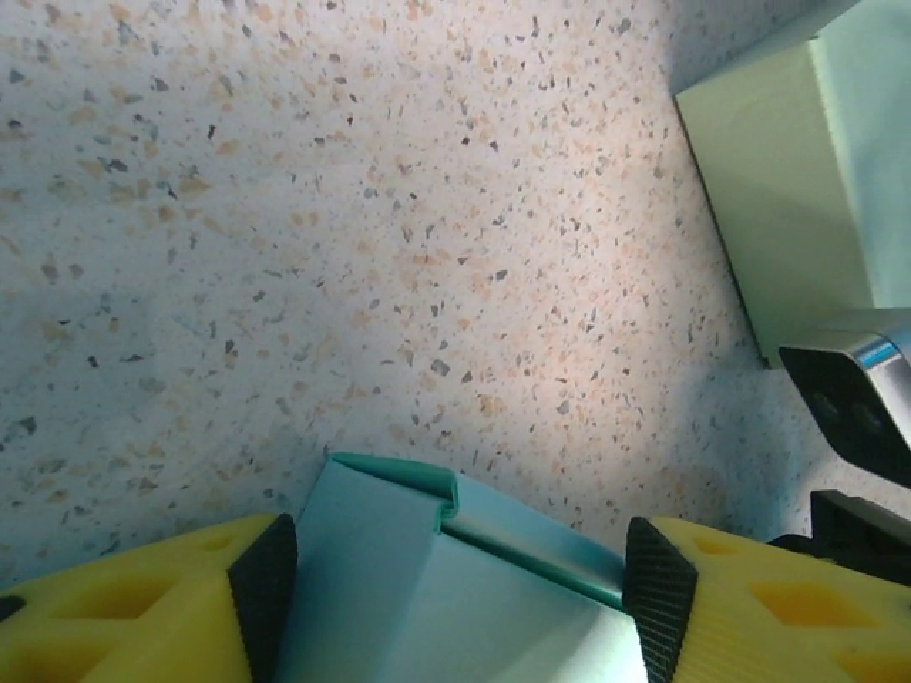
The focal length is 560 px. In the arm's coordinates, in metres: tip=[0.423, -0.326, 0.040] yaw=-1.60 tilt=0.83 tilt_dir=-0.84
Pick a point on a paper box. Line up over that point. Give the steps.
Paper box: at (434, 579)
Where the gripper would land: (462, 544)
Gap right in the picture ~ -0.015 m
Gap up in the picture ~ 0.002 m
Picture right, in the arm's axes = (cos(yaw), sin(yaw)) = (cos(-1.60), sin(-1.60)) = (-0.029, -1.000)
Picture up, in the arm's axes = (-sin(yaw), cos(yaw)) = (1.000, -0.029)
Move = gap right * picture right + gap up * picture up = -0.015 * (-0.029, -1.000) + 0.002 * (1.000, -0.029) = (0.002, 0.015) m
Goal = tip + move = (0.423, -0.326) + (0.002, 0.015) = (0.425, -0.311) m
Distance to move = sqrt(0.002**2 + 0.015**2) = 0.015 m
Lined up before the move (within 0.02 m)? 0.015 < 0.02, so yes
